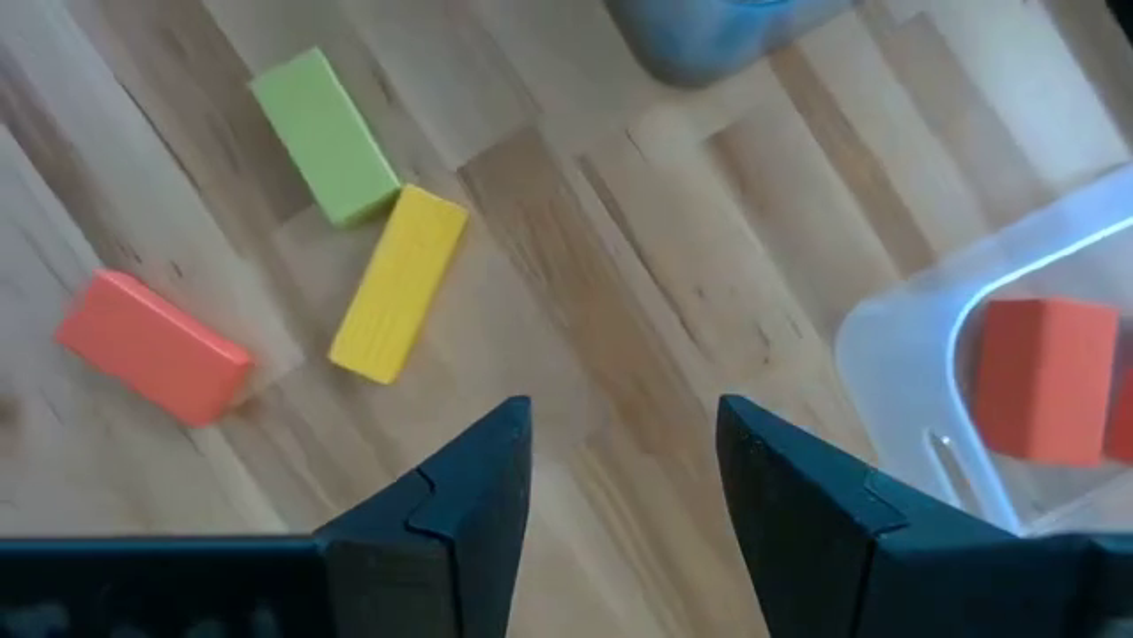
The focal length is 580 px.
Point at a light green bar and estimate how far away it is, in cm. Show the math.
Location: (316, 121)
Edges: (283, 64), (371, 212)
Apparent size = √((371 − 283)² + (212 − 64)²) = 172 px
True size ≈ 6.4 cm
Depth = focal length × true size / apparent size = 580 × 6.4 / 172 = 21.6 cm
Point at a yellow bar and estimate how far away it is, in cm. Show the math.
Location: (379, 328)
Edges: (359, 372), (439, 198)
Apparent size = √((439 − 359)² + (372 − 198)²) = 192 px
True size ≈ 7.2 cm
Depth = focal length × true size / apparent size = 580 × 7.2 / 192 = 21.8 cm
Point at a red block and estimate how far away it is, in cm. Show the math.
Location: (138, 339)
Edges: (80, 300), (232, 397)
Apparent size = √((232 − 80)² + (397 − 300)²) = 180 px
True size ≈ 6.4 cm
Depth = focal length × true size / apparent size = 580 × 6.4 / 180 = 20.6 cm
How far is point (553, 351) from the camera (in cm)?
23.5
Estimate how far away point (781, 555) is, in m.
0.081
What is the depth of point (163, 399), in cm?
20.9
